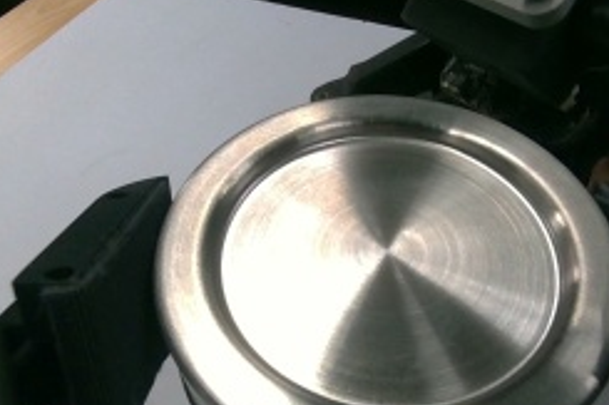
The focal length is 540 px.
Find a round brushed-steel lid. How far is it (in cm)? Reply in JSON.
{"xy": [391, 279], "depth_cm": 8.4}
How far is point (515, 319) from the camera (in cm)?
8.0
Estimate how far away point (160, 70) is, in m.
0.44
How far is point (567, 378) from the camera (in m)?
0.07
